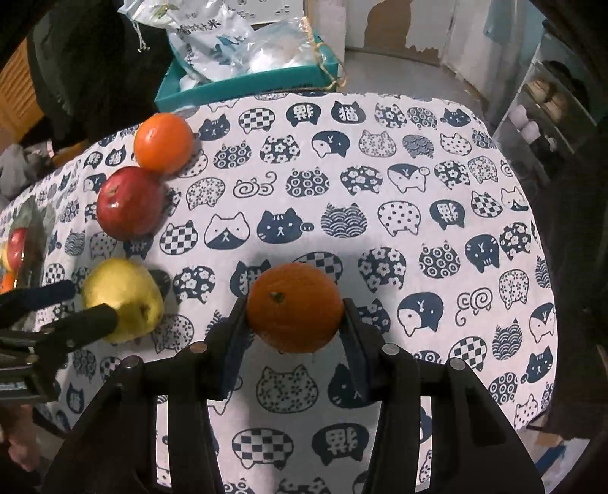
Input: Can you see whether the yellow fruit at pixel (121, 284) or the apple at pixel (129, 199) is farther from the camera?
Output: the apple
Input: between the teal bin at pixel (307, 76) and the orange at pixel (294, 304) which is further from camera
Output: the teal bin
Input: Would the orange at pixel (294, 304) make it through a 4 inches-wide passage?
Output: yes
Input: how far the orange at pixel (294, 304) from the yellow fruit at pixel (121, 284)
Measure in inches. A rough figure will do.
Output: 5 inches
